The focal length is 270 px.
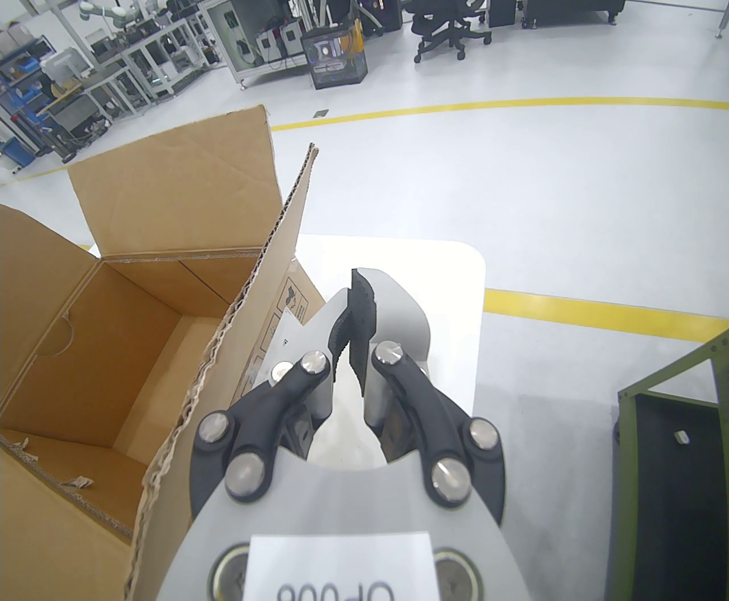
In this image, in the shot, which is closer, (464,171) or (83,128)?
(464,171)

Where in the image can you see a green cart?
(673, 455)

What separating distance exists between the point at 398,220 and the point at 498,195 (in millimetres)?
481

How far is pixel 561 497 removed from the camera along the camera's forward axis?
0.645 m

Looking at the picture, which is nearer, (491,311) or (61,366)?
(61,366)

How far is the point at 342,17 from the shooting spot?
250.1 centimetres

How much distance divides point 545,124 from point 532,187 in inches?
22.34

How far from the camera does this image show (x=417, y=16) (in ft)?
7.225

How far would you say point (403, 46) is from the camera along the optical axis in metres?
2.602

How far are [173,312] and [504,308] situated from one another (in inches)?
38.26

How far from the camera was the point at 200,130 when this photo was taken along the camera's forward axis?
0.240 metres

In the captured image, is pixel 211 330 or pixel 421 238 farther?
pixel 421 238

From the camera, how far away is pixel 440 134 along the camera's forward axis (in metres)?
1.608

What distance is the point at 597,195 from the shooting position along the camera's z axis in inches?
43.02

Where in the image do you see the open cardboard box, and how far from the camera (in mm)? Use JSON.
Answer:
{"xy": [143, 283], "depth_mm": 403}

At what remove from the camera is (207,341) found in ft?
1.437

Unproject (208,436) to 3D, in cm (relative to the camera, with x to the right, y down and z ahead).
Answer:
(-3.5, 3.6, 6.7)

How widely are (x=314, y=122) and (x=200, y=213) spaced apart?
2.245m

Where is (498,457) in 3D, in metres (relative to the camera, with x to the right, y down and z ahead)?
(0.036, 0.040, 0.063)
